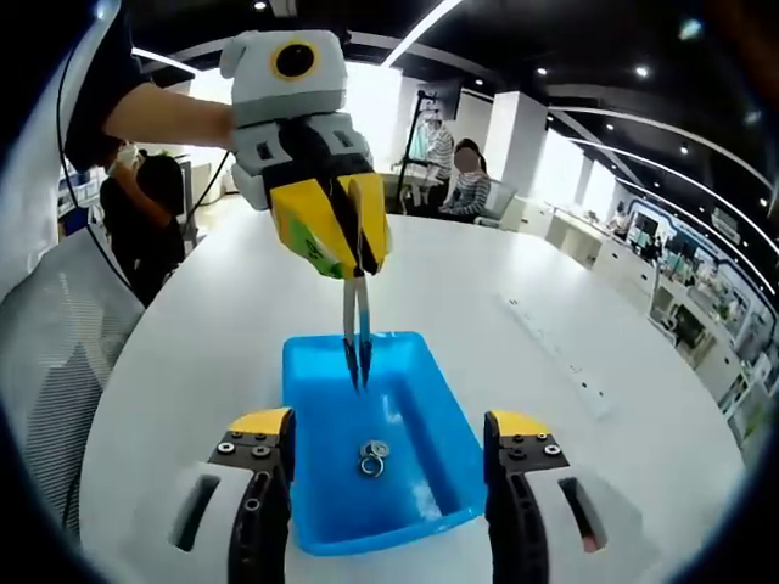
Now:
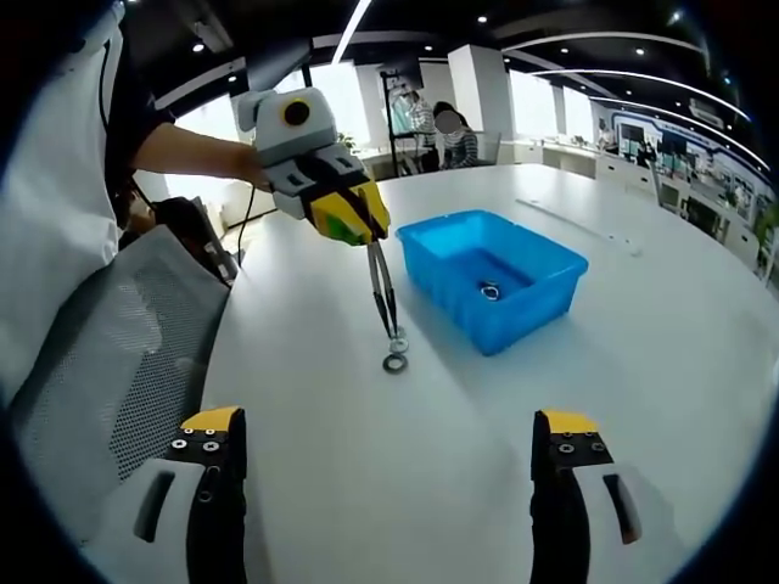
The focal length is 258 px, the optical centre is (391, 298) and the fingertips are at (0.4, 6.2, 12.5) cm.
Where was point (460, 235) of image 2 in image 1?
[381, 358]
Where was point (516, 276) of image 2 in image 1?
[421, 448]
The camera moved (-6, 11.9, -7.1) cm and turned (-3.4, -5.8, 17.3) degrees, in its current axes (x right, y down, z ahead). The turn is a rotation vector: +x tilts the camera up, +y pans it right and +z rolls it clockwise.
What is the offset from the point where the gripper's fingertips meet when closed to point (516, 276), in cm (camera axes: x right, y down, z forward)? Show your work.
Match in image 1: (421, 448)
Lens distortion: too large to triangulate
Depth by eye ≈ 25.7 cm
Right of the camera ≈ 13.6 cm
Down from the camera ≈ -2.4 cm
From the fingertips = (right, down, depth) - fingertips = (13.6, -2.4, 25.7) - (0.4, 6.2, 12.5) = (13.2, -8.6, 13.2) cm
Between the fingers? no
